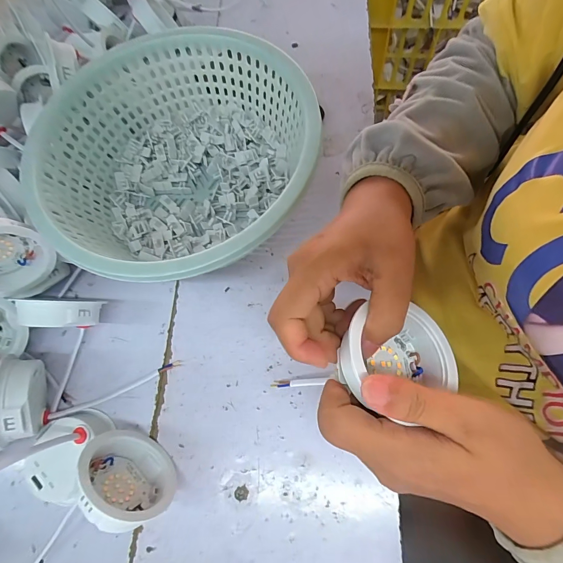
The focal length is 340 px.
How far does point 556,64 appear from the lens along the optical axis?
221 millimetres

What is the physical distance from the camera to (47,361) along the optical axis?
322 millimetres

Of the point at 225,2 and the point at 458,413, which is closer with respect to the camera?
the point at 458,413

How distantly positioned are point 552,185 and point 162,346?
1.009ft

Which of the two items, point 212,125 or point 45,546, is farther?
point 212,125

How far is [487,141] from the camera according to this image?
247 mm

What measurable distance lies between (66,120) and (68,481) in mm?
309

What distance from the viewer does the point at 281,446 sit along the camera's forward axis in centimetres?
27.6

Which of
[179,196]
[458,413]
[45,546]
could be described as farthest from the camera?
[179,196]

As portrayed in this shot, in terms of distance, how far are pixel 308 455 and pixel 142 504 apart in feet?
0.423

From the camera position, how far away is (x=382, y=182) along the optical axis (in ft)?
0.733

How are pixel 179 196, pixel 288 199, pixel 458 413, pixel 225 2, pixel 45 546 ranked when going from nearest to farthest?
pixel 458 413 → pixel 288 199 → pixel 45 546 → pixel 179 196 → pixel 225 2

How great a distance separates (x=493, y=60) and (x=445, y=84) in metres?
0.040

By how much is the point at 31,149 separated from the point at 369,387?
326mm

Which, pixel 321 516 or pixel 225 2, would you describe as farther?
pixel 225 2

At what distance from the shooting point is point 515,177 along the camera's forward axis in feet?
0.661

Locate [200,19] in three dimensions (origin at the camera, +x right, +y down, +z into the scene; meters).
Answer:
(-0.115, -0.372, 0.482)

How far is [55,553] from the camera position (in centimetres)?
26.5

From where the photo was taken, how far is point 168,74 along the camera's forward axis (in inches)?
13.59

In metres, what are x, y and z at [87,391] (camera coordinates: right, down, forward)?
(-0.176, 0.100, 0.307)

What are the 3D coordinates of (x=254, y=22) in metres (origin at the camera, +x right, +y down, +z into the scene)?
(-0.037, -0.351, 0.460)

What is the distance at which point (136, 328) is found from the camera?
325 millimetres

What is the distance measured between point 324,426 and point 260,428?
0.118m
